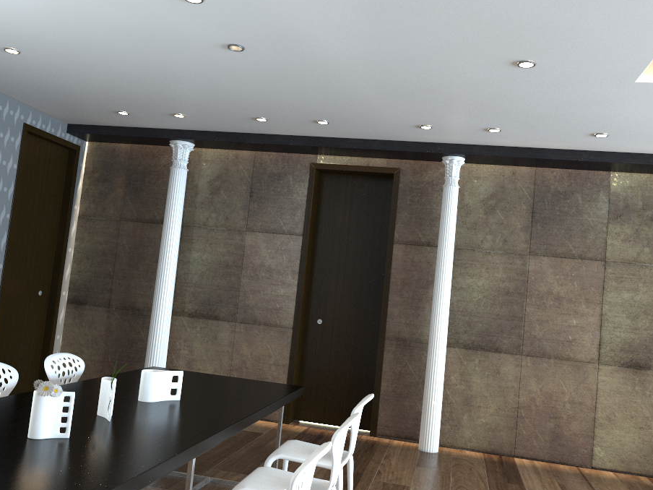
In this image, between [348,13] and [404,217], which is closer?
[348,13]

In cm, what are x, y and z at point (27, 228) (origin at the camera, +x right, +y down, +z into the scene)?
(-316, -17, 678)

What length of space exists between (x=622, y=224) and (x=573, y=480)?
2484 millimetres

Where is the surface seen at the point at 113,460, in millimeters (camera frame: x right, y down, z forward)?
(-795, 801, 2398)

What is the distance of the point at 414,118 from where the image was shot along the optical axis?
5.53 metres

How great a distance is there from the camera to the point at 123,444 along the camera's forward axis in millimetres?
2632

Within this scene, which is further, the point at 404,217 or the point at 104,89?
the point at 404,217

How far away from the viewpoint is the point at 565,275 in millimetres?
6362

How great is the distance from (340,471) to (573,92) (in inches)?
118

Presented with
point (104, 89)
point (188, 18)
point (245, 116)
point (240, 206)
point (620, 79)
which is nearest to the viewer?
point (188, 18)

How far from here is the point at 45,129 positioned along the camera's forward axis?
6778 millimetres

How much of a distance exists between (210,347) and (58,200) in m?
2.40

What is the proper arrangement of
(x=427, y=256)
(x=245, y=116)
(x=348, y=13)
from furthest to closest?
(x=427, y=256) → (x=245, y=116) → (x=348, y=13)

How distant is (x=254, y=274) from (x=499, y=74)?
3645mm

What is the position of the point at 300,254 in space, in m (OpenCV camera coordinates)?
(-0.28, 0.10, 6.92)

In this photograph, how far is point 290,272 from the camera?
6.92m

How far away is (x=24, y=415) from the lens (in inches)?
116

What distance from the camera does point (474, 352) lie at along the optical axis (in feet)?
21.2

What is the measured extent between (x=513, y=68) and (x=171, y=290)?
4313 millimetres

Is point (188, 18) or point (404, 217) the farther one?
point (404, 217)

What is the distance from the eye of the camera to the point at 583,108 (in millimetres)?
4825

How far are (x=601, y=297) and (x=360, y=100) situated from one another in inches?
124

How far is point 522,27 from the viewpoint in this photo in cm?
354
